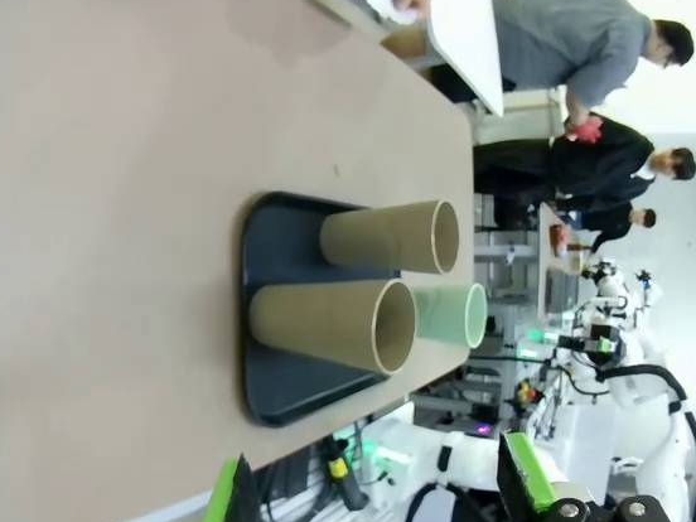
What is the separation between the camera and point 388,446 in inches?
36.68

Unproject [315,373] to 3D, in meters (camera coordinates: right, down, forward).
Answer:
(-0.041, 0.142, 0.564)

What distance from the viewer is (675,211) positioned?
11.801 feet

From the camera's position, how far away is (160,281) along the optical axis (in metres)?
0.382

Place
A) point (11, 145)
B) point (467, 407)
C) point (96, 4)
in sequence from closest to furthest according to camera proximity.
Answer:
point (11, 145)
point (96, 4)
point (467, 407)

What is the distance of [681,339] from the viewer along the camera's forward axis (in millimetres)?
3501

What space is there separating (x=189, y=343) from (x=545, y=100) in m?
3.663

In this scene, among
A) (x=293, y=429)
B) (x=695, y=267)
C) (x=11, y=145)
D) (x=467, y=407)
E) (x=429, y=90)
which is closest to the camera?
(x=11, y=145)

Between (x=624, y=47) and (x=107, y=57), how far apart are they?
1595 mm

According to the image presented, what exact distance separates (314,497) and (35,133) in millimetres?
769

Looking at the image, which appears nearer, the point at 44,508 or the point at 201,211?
the point at 44,508

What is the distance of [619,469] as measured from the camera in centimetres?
226.7

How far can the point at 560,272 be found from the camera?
210.0cm

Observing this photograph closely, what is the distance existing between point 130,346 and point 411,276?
0.534 meters

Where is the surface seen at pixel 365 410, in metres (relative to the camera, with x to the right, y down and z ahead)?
(0.025, 0.224, 0.664)

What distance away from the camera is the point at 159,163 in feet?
1.242

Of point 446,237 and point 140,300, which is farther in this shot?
point 446,237

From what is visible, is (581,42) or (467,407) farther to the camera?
(467,407)

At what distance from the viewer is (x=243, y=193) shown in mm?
466

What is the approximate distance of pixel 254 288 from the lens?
47.8 centimetres

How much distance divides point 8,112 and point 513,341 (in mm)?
2206

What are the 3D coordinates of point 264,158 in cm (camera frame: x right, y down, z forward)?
(-9.2, -11.3, 49.1)

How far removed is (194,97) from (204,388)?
0.282m
